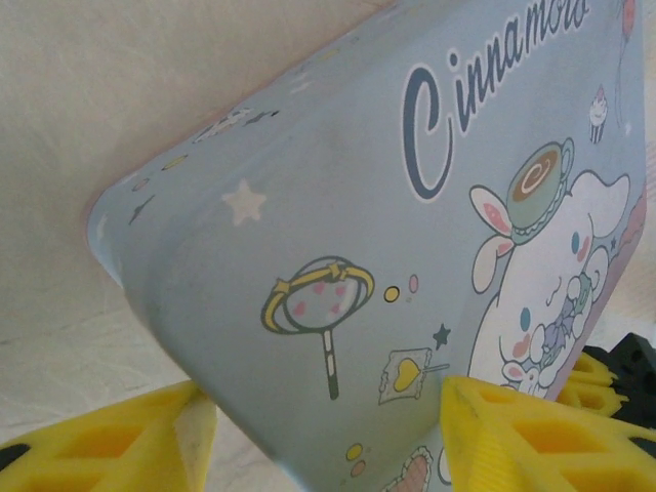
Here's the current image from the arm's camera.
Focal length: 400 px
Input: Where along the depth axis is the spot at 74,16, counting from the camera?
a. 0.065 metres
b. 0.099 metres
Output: b
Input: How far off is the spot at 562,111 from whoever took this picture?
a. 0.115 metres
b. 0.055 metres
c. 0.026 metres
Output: a
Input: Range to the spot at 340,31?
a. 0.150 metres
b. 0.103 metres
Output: a
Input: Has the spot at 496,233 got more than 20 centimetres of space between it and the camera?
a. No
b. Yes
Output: a
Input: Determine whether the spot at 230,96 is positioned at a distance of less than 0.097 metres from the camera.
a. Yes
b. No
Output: b
